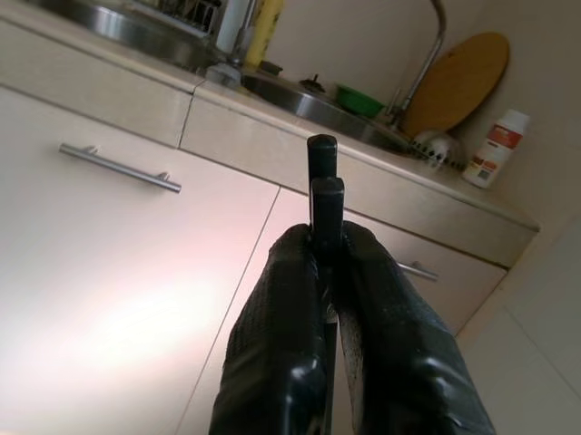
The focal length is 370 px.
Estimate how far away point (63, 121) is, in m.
0.45
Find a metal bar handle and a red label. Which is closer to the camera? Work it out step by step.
Metal bar handle: pixel (87, 154), depth ≈ 44.3 cm
Red label: pixel (507, 138), depth ≈ 60.2 cm
Compare the depths: 44.3 < 60.2
Closer: metal bar handle
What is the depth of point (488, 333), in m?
0.58
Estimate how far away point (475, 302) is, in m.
0.61
